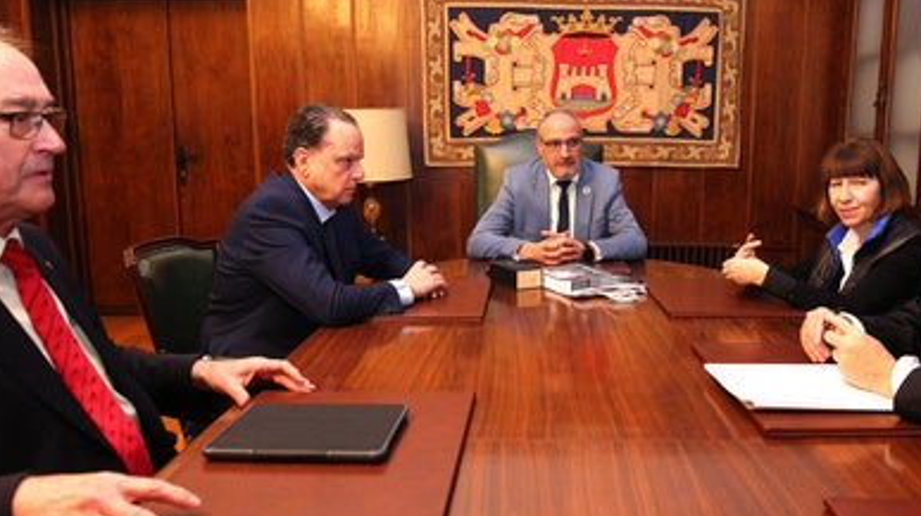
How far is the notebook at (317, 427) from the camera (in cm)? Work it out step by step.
Endpoints: (219, 431), (401, 433)
Physical span: about 26.6 cm
Apparent span = sqrt((401 - 219)^2 + (433 - 431)^2) = 182 px
Focal length: about 830 px
Depth = focal length * physical span / apparent span = 830 * 26.6 / 182 = 121.3 cm
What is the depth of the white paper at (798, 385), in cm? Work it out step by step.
Endpoints: (704, 365), (892, 409)
Physical span: about 34.5 cm
Apparent span = sqrt((892 - 704)^2 + (409 - 365)^2) = 193 px
Depth = focal length * physical span / apparent span = 830 * 34.5 / 193 = 148.4 cm
